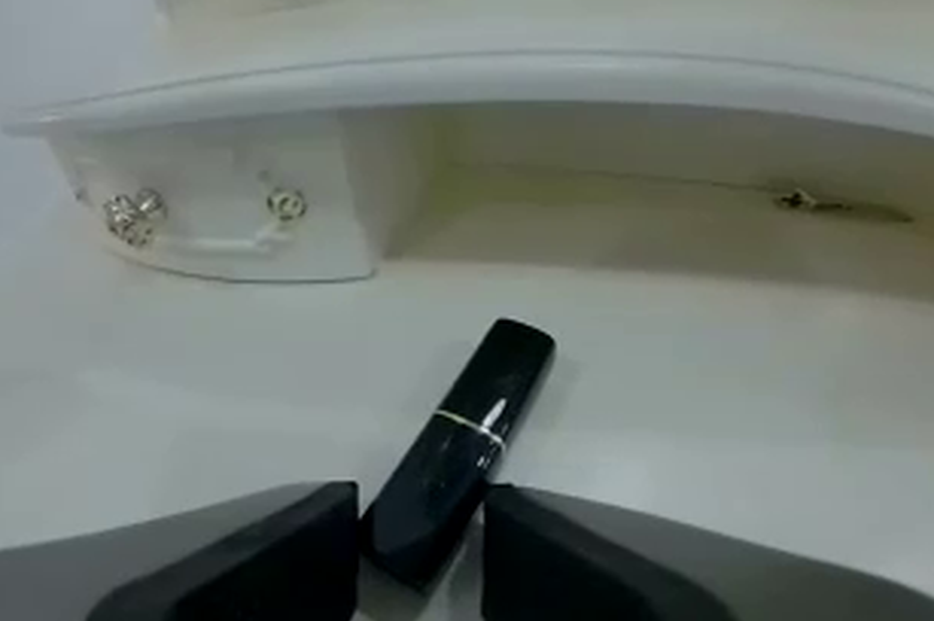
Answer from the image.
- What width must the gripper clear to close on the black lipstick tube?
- 2.0 cm
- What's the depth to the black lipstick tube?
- 11.6 cm
